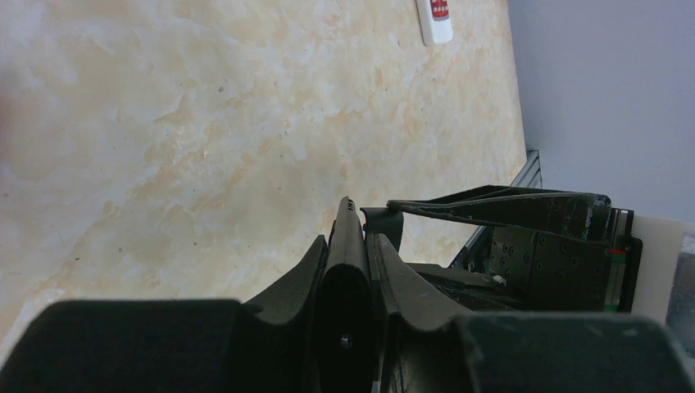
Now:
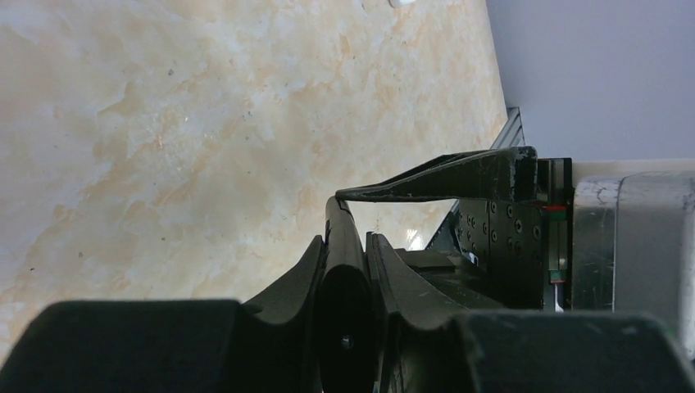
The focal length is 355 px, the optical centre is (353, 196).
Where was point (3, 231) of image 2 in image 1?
[59, 220]
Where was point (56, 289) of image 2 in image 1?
[94, 280]
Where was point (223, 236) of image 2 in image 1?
[249, 247]
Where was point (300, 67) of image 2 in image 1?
[336, 94]
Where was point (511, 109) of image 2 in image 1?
[530, 151]
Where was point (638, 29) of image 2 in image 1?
[661, 85]
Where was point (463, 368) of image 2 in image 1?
on the gripper
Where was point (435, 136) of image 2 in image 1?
[456, 171]
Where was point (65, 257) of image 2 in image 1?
[107, 251]
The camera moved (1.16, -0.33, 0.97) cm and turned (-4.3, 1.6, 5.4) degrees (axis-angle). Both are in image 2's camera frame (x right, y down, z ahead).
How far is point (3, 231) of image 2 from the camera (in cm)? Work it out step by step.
Same point in image 1: (59, 220)
Lens distortion: small
Without the rotation = (59, 220) rotated by (4.3, -1.6, -5.4) degrees = (46, 222)
Disparity in x = 46 - 3 = 43 px
Pixels from centre = 46 - 353 = -307 px
Depth = (focal length · move right - pixels from centre · move ahead) / disparity = (355 · 1.16 - (-307) · 0.97) / 43 = (411.8 - (-297.79)) / 43 = 709.59 / 43 = 16.5 cm
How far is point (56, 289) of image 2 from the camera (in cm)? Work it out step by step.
Same point in image 1: (94, 280)
Lens distortion: small
Without the rotation = (94, 280) rotated by (4.3, -1.6, -5.4) degrees = (91, 278)
Disparity in x = 91 - 56 = 35 px
Pixels from centre = 91 - 353 = -262 px
Depth = (focal length · move right - pixels from centre · move ahead) / disparity = (355 · 1.16 - (-262) · 0.97) / 35 = (411.8 - (-254.14)) / 35 = 665.94 / 35 = 19.0 cm
